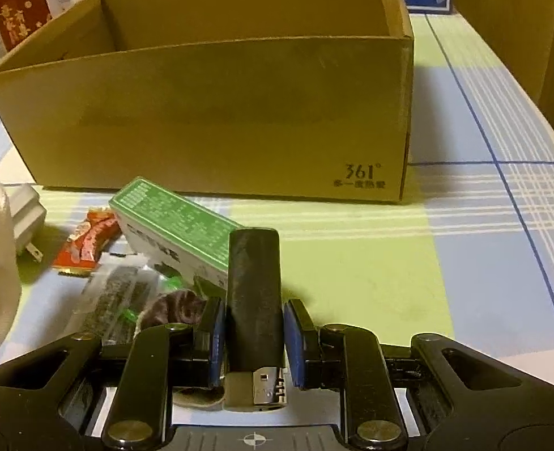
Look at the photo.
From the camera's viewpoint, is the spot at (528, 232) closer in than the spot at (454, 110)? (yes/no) yes
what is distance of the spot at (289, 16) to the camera 41.4 centimetres
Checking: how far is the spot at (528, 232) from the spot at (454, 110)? 16.2 centimetres
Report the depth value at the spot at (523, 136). 35.0 centimetres
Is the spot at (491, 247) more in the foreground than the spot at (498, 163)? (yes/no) yes
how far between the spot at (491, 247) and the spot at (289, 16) 30.9 centimetres
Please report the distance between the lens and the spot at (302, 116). 26.4 centimetres
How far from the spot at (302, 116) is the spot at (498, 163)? 18.8 centimetres
